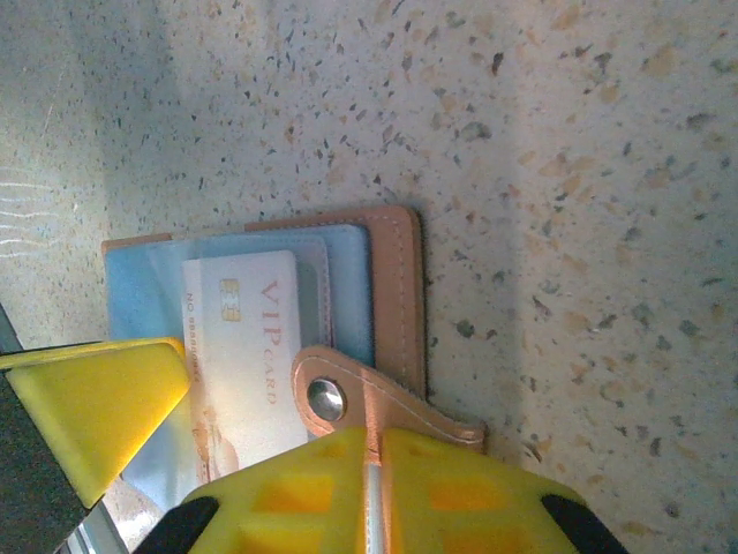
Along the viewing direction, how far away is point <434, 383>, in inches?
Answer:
3.6
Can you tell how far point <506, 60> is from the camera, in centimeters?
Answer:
7.8
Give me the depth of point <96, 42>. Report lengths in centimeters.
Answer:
20.0
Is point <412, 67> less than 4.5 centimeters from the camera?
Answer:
No.
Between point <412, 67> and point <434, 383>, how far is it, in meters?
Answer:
0.064
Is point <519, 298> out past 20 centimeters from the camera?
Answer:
No.
